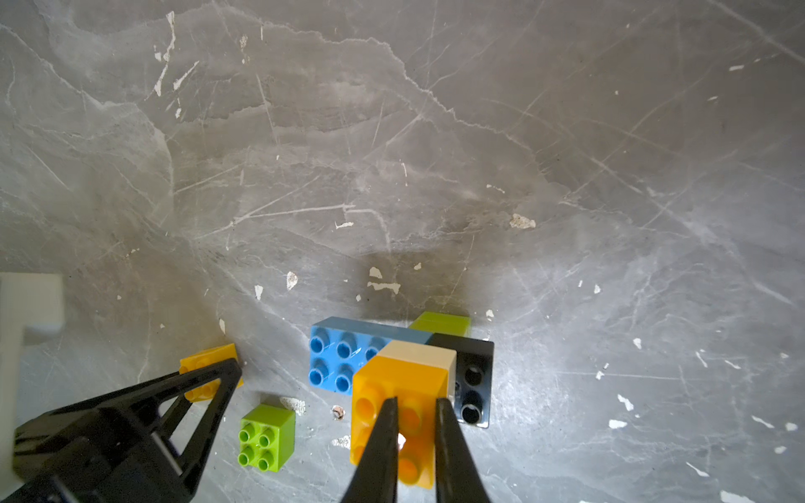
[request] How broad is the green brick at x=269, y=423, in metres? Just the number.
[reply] 0.037
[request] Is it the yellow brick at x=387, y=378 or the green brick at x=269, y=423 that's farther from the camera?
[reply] green brick
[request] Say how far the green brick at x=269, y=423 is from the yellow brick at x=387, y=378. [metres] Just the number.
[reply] 0.150
